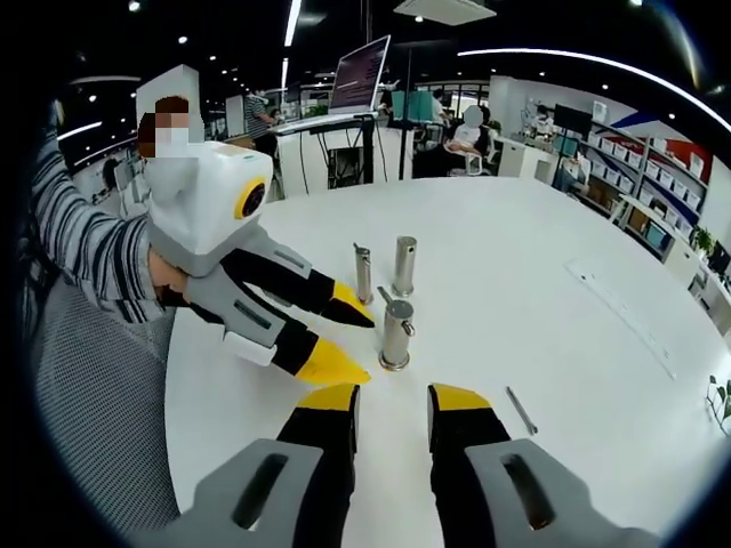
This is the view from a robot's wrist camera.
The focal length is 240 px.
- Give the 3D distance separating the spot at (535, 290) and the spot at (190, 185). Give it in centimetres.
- 36.4 cm
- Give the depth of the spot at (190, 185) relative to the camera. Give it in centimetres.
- 8.7 cm
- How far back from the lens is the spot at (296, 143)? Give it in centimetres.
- 160.8 cm
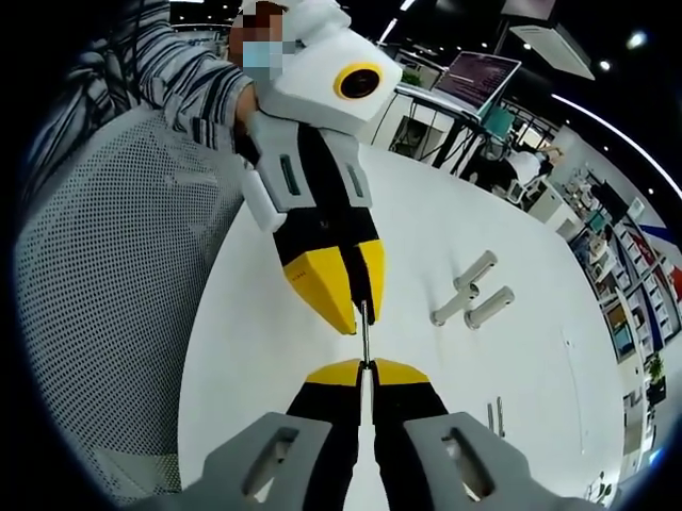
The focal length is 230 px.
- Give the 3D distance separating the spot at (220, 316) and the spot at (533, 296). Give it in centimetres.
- 47.8 cm
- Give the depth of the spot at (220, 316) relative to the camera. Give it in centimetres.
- 16.3 cm
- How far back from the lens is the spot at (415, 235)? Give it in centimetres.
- 30.8 cm
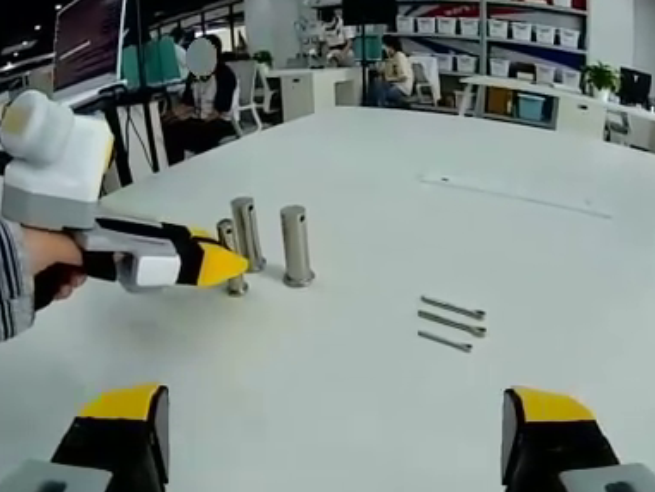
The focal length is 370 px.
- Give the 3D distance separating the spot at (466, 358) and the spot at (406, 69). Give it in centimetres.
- 419.1 cm
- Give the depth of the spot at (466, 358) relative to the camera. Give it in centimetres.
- 22.0 cm
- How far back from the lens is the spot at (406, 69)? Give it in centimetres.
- 375.9 cm
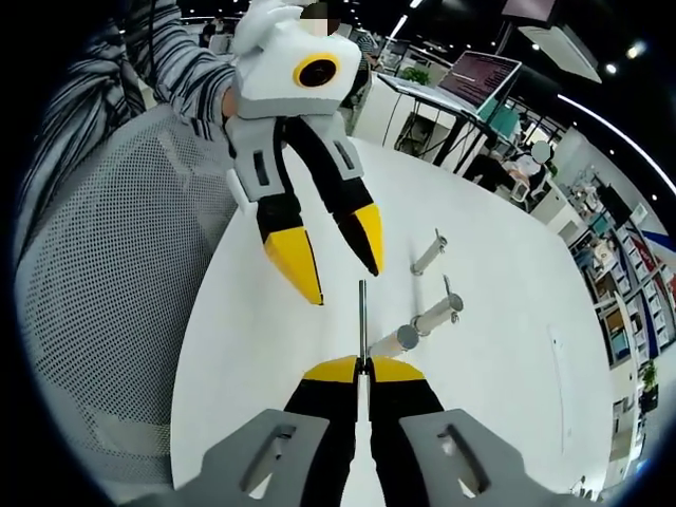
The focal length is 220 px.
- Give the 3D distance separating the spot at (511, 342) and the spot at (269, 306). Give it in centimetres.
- 33.5 cm
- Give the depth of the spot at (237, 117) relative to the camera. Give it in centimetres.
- 10.9 cm
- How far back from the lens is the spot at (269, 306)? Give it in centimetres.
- 20.1 cm
